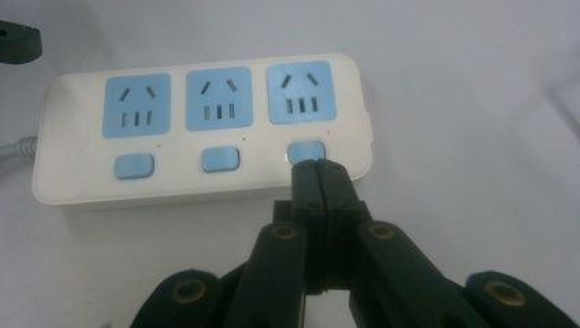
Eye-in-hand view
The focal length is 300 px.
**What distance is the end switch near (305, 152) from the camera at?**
145 mm.

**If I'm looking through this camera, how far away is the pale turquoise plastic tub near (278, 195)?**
I can't spot any pale turquoise plastic tub.

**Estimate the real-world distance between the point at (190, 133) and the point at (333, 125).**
71 mm.

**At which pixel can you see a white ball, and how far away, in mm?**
I can't answer that: there isn't a white ball in the photo.

